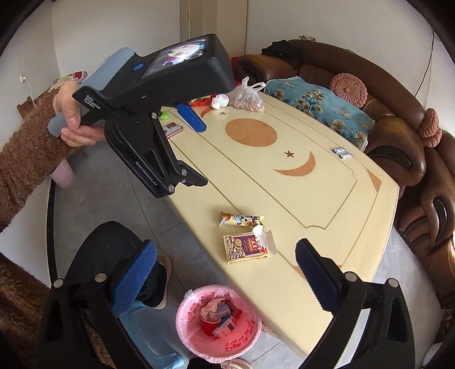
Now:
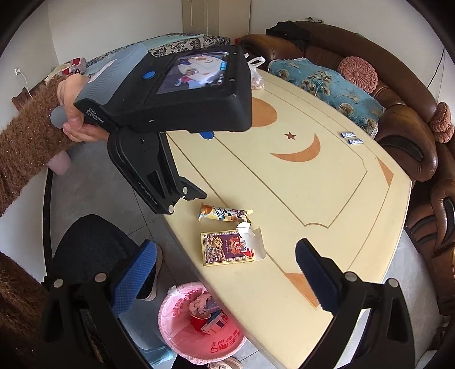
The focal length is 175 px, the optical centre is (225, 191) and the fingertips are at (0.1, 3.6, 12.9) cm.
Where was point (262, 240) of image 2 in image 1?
[273, 239]
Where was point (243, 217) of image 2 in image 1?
[257, 222]
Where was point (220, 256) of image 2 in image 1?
[240, 253]
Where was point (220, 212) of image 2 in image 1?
[238, 218]
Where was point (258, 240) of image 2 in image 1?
[270, 240]
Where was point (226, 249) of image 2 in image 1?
[245, 248]
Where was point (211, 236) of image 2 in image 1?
[232, 237]
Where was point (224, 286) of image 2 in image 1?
[244, 279]
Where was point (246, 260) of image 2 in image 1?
[262, 255]
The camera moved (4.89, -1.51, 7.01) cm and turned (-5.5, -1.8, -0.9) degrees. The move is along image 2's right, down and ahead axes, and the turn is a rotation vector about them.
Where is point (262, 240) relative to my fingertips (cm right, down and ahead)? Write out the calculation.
In image 1: (273, 239)
Lens distortion: too large to triangulate
Depth by eye ≈ 29.6 cm
Right of the camera ≈ 6.5 cm
Down from the camera ≈ 8.6 cm
Offset = (right, down, depth) - fingertips = (6.5, 8.6, 29.6) - (0.1, 3.6, 12.9) = (6.4, 5.0, 16.7) cm
Between the fingers? no
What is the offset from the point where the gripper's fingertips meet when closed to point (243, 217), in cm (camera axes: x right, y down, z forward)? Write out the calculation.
In image 1: (257, 222)
Lens distortion: small
Corrected for the turn = (257, 222) rotated by (5.5, 1.8, 0.9) degrees = (262, 206)
Parallax in x = 262 - 243 = 19 px
Pixels from centre = 262 - 225 = 37 px
Depth = (focal length * move right - pixels from centre * move ahead) / parallax = (175 * 4.89 - 37 * 7.01) / 19 = (855.75 - 259.37) / 19 = 596.38 / 19 = 31.4 cm
Right of the camera = (x - centre x) * depth / focal length = (243 - 225) * 31.4 / 175 = 3.2 cm
Down from the camera = (y - centre y) * depth / focal length = (217 - 191) * 31.4 / 175 = 4.7 cm
Offset = (right, down, depth) - fingertips = (3.2, 4.7, 31.4) - (0.1, 3.6, 12.9) = (3.1, 1.1, 18.5) cm
Between the fingers? no
